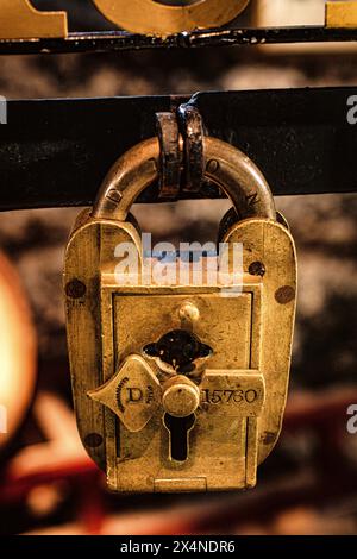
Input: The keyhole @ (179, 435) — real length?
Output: ~0.6 inches
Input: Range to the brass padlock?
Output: ~12.2 inches
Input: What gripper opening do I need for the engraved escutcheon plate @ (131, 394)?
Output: ~1.0 inches
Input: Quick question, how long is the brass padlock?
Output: ~4.7 inches
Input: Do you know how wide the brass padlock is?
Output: ~3.0 inches
